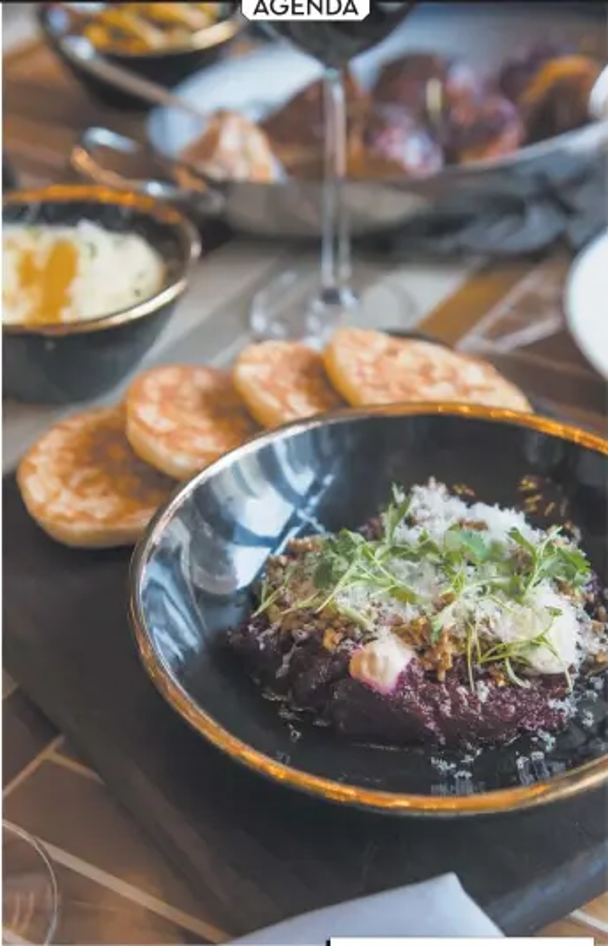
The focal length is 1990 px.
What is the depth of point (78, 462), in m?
0.739
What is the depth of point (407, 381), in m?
0.758
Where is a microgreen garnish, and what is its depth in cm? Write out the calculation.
Position in the image: (435, 586)
Opposite edges: (262, 582), (580, 586)
Apparent span = √((580 − 262)² + (586 − 582)²) = 318 px
Physical span ≈ 10.1 cm
Distance = focal length × physical span / apparent span = 1990 × 10.1 / 318 = 63.2 cm
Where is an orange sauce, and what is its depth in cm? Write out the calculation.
Position in the image: (48, 280)
Opposite edges: (39, 322), (55, 241)
Apparent span = √((55 − 39)² + (322 − 241)²) = 83 px
Physical span ≈ 3.4 cm
Distance = focal length × physical span / apparent span = 1990 × 3.4 / 83 = 81.5 cm
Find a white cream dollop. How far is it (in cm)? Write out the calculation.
Position in the image: (538, 626)
Opposite edges: (520, 607), (575, 663)
Apparent span = √((575 − 520)² + (663 − 607)²) = 78 px
Physical span ≈ 2.4 cm
Distance = focal length × physical span / apparent span = 1990 × 2.4 / 78 = 61.2 cm
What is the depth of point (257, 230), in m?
0.916
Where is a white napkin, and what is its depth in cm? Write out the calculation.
Position in the image: (386, 916)
Opposite edges: (234, 941), (474, 906)
Apparent span = √((474 − 234)² + (941 − 906)²) = 243 px
Physical span ≈ 7.1 cm
Distance = focal length × physical span / apparent span = 1990 × 7.1 / 243 = 58.1 cm
